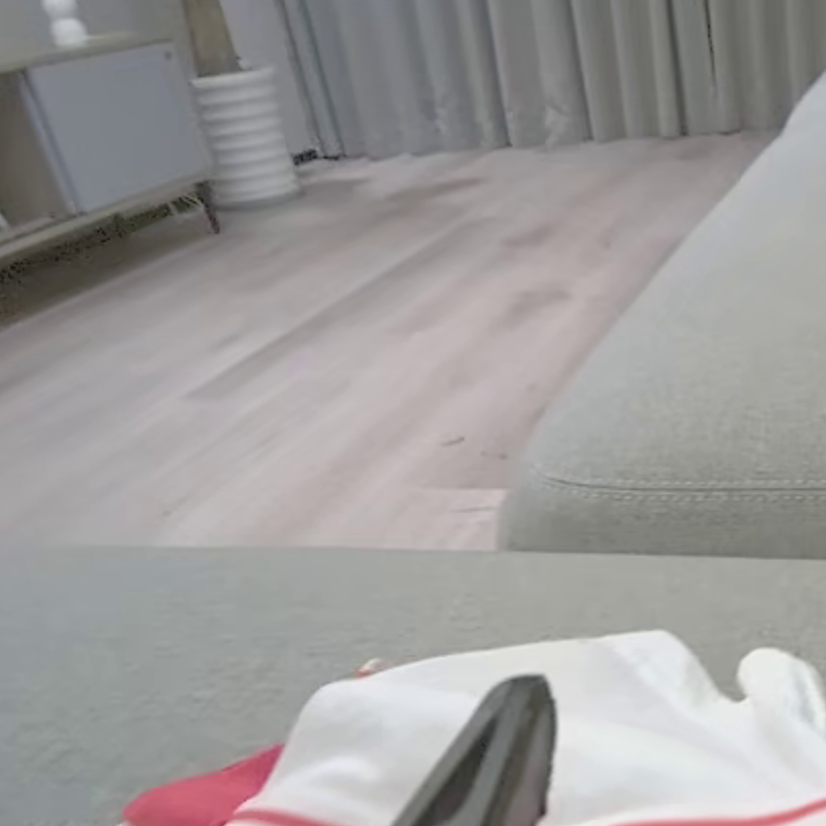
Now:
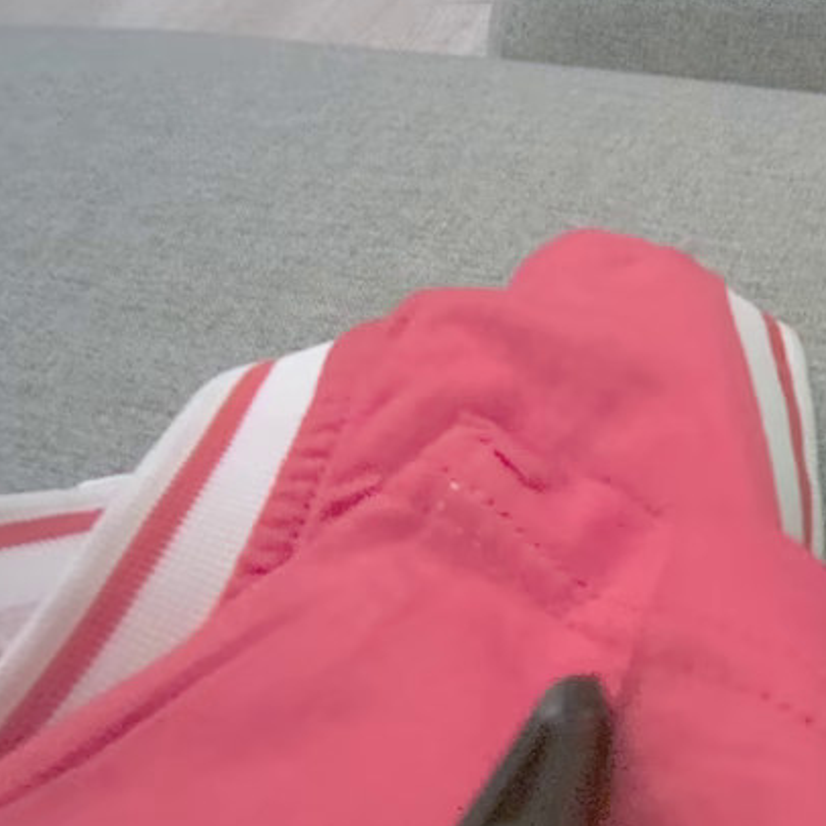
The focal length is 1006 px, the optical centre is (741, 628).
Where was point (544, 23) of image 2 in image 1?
[541, 527]
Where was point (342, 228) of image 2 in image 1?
[438, 652]
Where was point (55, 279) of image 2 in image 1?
[258, 692]
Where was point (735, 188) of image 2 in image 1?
[674, 612]
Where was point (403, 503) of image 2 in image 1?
hidden
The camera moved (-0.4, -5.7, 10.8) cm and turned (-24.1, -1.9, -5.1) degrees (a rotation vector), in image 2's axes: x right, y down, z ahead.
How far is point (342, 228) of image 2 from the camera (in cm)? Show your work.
In image 1: (438, 652)
Lens distortion: small
Without the rotation = (438, 652) rotated by (24.1, 1.9, 5.1) degrees = (468, 180)
Parallax in x = 468 - 342 = 126 px
Pixels from centre = 468 - 741 = -273 px
Depth = (focal length * move right - pixels from centre * move ahead) / parallax = (1006 * (-0.4) - (-273) * 10.8) / 126 = (-402.4 - (-2948.4)) / 126 = 2546 / 126 = 20.2 cm
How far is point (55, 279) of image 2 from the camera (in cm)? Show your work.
In image 1: (258, 692)
Lens distortion: too large to triangulate
Depth ~ 19.7 cm
